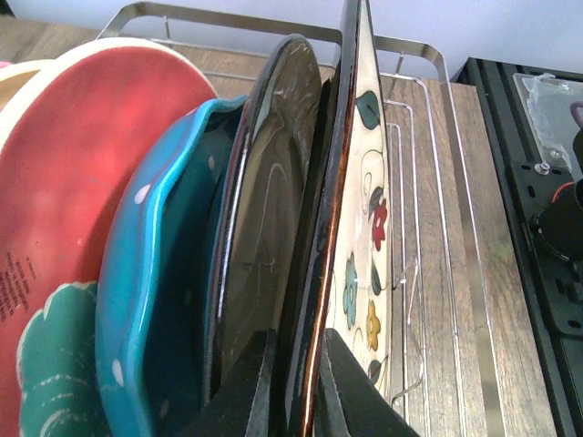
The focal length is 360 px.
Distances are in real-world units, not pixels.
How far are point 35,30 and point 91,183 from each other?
507 mm

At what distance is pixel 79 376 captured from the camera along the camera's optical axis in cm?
13.9

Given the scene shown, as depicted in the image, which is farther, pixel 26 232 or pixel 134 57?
pixel 134 57

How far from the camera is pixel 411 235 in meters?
0.355

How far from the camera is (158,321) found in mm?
109

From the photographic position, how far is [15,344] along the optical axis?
0.109 metres

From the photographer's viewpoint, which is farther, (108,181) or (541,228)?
(541,228)

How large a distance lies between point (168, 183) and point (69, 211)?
0.168 feet

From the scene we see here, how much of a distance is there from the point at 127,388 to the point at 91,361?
57 mm

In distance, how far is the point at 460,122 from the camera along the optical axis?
45.4cm

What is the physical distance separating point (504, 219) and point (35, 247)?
40.0 cm

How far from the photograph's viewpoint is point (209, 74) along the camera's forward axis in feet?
1.519

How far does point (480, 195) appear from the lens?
0.390m

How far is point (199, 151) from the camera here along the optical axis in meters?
0.135

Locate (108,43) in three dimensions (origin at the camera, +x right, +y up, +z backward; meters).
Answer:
(-0.069, 0.066, -0.131)

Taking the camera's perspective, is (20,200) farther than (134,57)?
No

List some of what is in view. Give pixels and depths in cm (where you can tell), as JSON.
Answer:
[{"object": "dark-rimmed plate", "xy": [274, 209], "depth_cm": 11.7}, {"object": "floral plate", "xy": [363, 182]}]

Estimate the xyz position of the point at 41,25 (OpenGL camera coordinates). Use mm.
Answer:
(-357, 276, -497)
